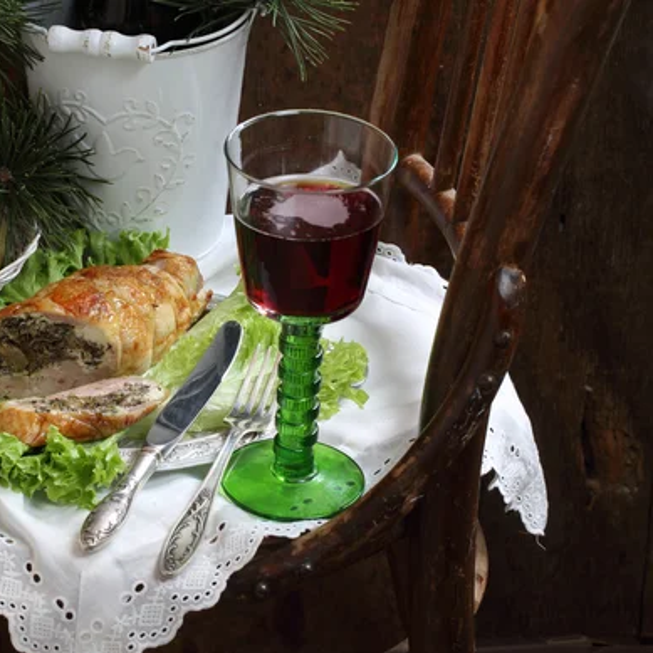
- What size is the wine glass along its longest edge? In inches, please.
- approx. 8.1 inches
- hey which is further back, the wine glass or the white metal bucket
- the white metal bucket
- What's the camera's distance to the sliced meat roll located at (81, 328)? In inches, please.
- approx. 43.8 inches
